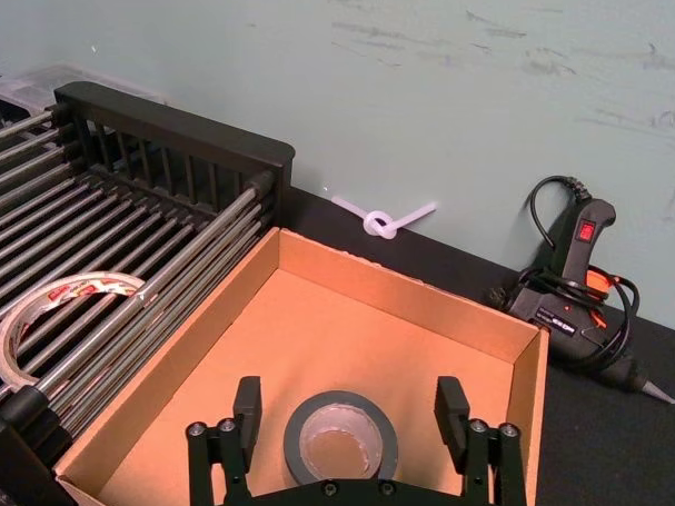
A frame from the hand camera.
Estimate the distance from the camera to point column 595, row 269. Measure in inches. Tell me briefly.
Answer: Looks like 12 inches.
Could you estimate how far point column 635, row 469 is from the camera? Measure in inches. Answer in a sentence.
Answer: Point column 635, row 469 sits about 10 inches away.
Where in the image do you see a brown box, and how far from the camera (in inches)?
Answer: column 415, row 303, 12 inches
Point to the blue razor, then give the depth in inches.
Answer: The camera can't see the blue razor from here.
